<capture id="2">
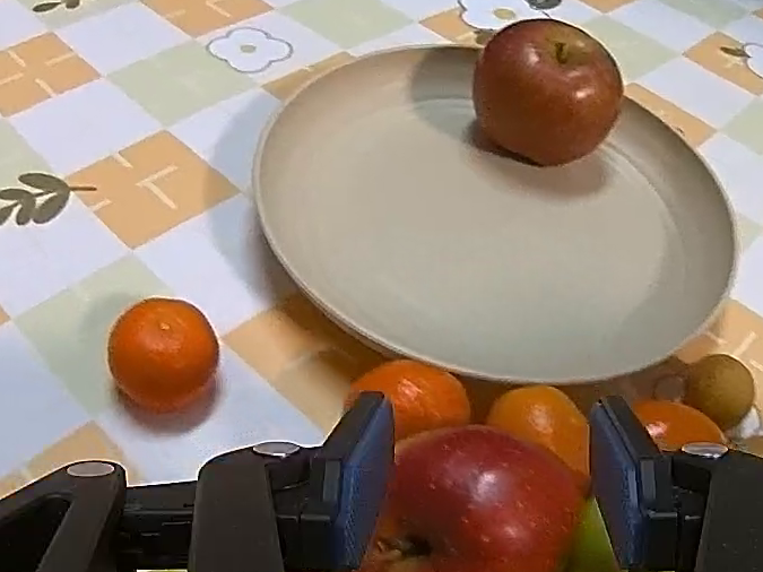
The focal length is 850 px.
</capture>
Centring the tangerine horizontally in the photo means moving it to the right.
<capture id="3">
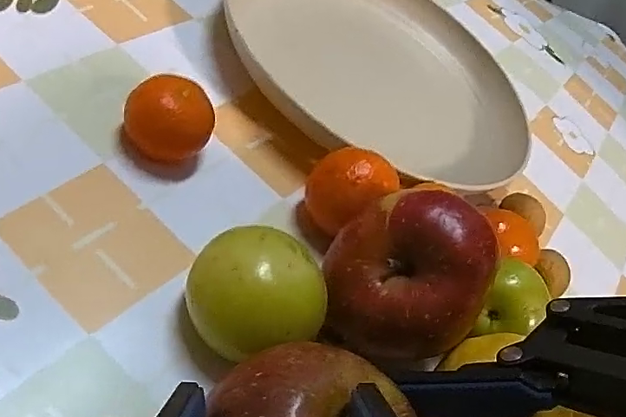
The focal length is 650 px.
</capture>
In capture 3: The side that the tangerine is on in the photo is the left.
